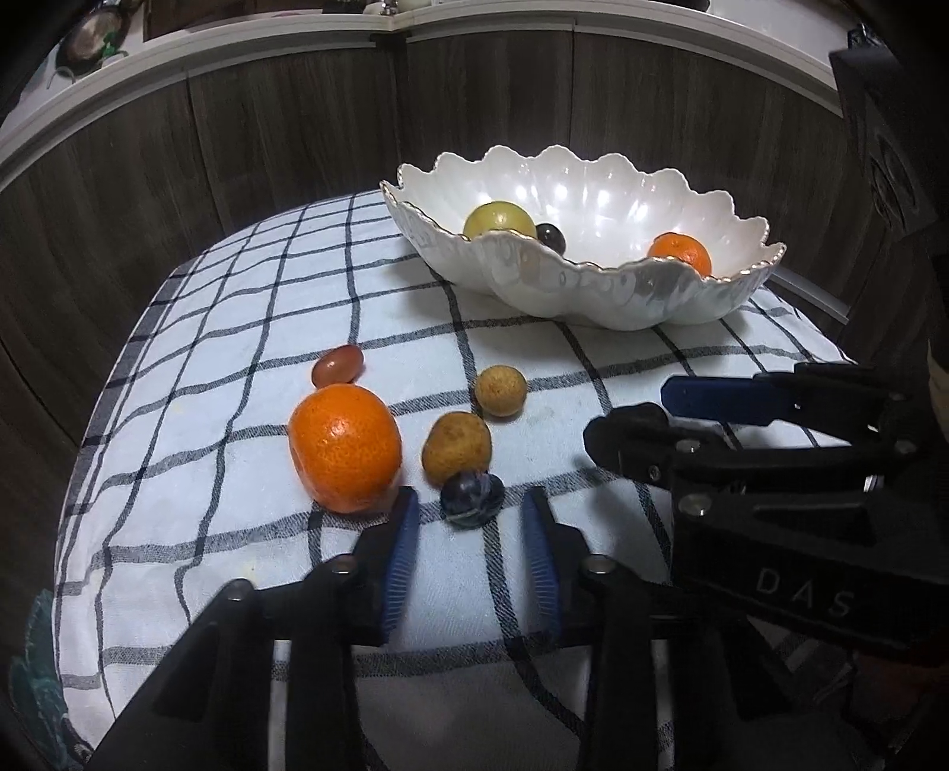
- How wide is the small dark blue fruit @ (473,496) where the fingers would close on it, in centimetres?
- approx. 2.1 centimetres
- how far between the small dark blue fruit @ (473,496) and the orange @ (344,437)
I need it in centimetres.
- approx. 4.4 centimetres
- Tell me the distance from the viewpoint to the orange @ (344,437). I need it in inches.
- approx. 4.2 inches
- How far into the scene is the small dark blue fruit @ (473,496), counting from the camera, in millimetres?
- approx. 114 millimetres
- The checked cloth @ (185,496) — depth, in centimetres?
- approx. 12.5 centimetres
